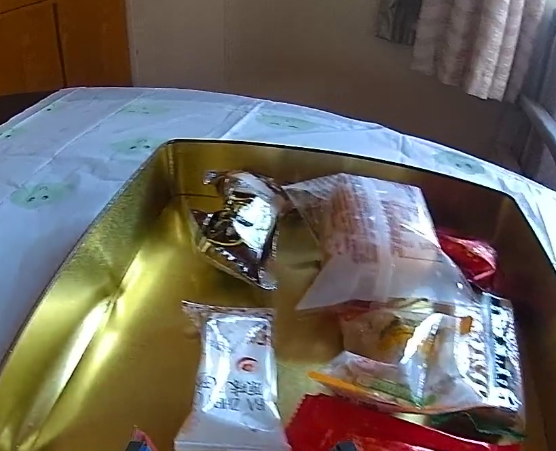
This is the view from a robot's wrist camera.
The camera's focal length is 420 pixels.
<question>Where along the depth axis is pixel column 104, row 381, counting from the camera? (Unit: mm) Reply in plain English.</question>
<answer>The z-distance from the camera to pixel column 104, row 381 is 194mm.</answer>
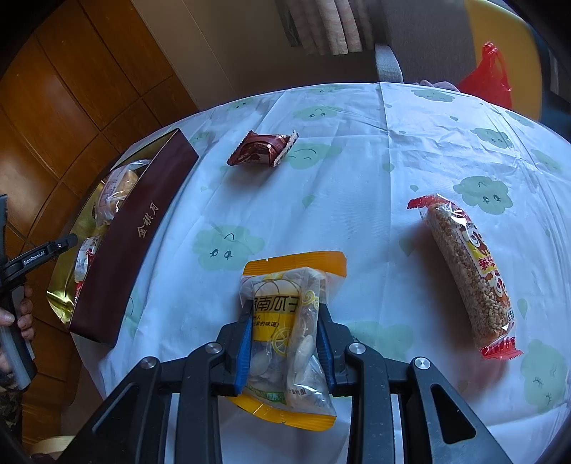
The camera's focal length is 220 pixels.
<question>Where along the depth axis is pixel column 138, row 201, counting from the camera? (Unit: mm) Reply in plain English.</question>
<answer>The z-distance from the camera to pixel column 138, row 201 is 186mm.</answer>
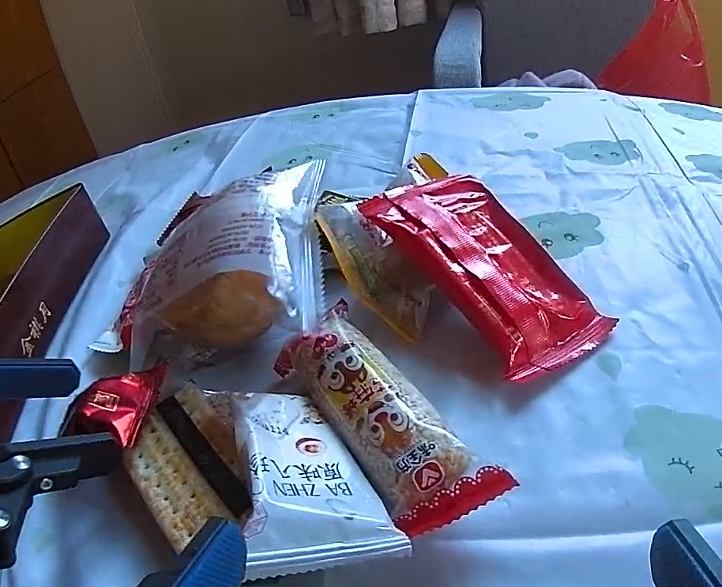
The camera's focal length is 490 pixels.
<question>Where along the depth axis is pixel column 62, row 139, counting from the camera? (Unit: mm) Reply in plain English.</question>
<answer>The z-distance from the camera to pixel column 62, row 139 is 1557mm.</answer>
